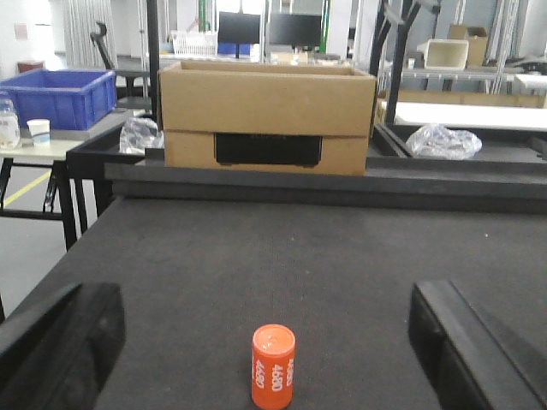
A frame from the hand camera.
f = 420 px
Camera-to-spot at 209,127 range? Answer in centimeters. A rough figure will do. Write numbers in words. Ninety-two centimetres
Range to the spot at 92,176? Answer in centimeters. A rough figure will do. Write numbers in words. One hundred thirty-five centimetres
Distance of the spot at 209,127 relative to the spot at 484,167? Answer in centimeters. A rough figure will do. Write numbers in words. Seventy-nine centimetres
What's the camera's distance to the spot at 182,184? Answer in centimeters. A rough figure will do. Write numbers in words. Ninety-six centimetres
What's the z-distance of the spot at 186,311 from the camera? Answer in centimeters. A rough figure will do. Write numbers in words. Sixty-two centimetres
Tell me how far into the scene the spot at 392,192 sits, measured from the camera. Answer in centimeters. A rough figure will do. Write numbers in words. Ninety-seven centimetres
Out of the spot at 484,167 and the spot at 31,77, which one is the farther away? The spot at 31,77
